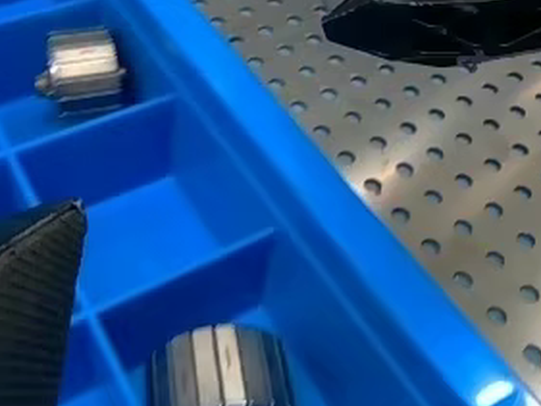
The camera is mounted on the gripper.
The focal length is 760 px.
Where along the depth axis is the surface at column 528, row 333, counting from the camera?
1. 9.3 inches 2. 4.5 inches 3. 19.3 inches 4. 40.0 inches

1. 9.3 inches

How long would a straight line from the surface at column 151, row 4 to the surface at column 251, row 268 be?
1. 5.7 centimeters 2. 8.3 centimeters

2. 8.3 centimeters

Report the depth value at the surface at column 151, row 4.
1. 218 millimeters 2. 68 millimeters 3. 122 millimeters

1. 218 millimeters

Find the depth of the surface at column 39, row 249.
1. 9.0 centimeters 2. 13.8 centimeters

1. 9.0 centimeters

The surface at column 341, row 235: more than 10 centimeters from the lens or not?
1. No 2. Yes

2. Yes

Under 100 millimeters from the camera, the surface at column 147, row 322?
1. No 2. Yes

1. No

